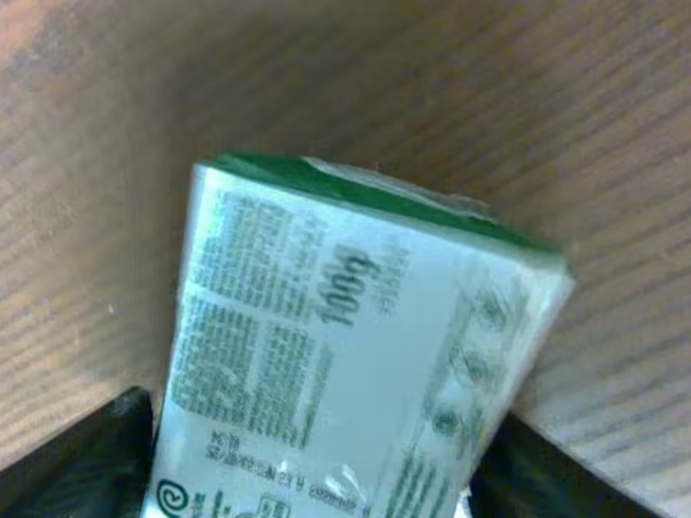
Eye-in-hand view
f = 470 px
i need the depth for the surface at [157, 284]
Answer in a sentence.
Answer: That's 4.0 inches.
Find the distance between the surface at [333, 403] and the camera. Tell me briefly.
Answer: Approximately 2.7 inches.
Seen from the camera, which is farther off, the surface at [124, 182] or the surface at [264, 307]? Answer in a sentence.
Answer: My answer is the surface at [124, 182].
How far back from the lens is the surface at [572, 101]? Tell me briefly.
Answer: About 3.4 inches from the camera.
What's the distance from my viewpoint to the surface at [588, 68]? Answer in a sentence.
Answer: It's about 3.4 inches away.
Estimate the distance that separates the surface at [264, 307] and the surface at [333, 403]. Answer in a sentence.
Answer: It comes to 0.7 inches.
Distance from the surface at [124, 182] to the surface at [157, 284]? Tell me briefly.
Answer: About 0.9 inches, straight-line.
Find the distance between the surface at [284, 333] and the camera. Tell me briefly.
Answer: 2.6 inches from the camera.
